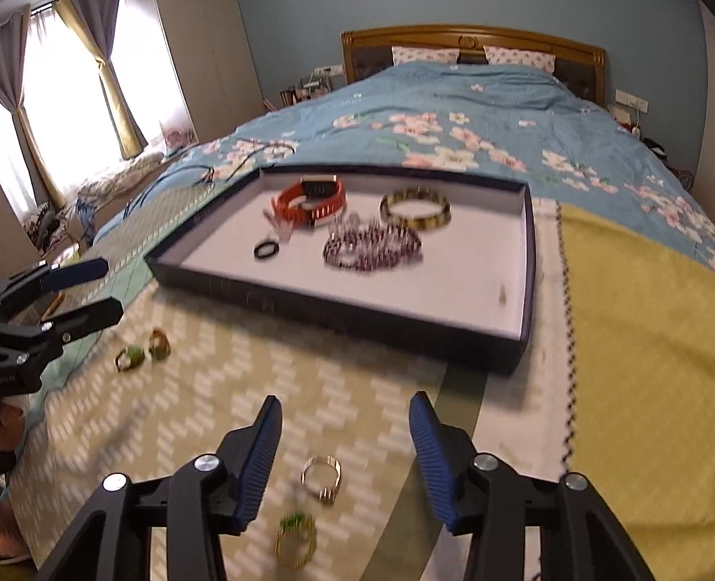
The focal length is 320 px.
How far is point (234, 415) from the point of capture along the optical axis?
155 mm

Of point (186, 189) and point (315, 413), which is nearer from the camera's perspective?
point (315, 413)

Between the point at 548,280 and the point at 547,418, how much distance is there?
4.21 inches

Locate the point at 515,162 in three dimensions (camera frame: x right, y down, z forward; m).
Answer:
(0.321, -0.267, 0.564)

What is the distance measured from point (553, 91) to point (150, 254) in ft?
6.011

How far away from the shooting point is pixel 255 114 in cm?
251.1

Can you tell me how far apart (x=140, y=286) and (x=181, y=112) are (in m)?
2.473

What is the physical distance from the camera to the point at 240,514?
57mm

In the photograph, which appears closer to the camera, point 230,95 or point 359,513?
point 359,513

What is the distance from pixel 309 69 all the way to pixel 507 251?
270.4 cm

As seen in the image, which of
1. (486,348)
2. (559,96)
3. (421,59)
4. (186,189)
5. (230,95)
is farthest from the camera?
(230,95)

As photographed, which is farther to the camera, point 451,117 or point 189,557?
point 451,117

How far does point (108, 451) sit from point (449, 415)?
20.5 cm

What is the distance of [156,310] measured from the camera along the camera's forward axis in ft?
0.761

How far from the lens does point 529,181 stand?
0.480 m

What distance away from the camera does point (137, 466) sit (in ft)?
0.429

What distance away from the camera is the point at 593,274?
196mm

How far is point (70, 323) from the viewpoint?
12.3 cm

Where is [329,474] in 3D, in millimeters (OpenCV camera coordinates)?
(-12, 82, 127)

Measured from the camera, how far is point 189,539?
42 mm

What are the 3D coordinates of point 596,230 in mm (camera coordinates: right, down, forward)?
(214, -60, 226)

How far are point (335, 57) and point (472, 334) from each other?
2.651 meters

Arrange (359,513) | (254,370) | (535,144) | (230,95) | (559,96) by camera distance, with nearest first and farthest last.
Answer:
(359,513)
(254,370)
(535,144)
(559,96)
(230,95)
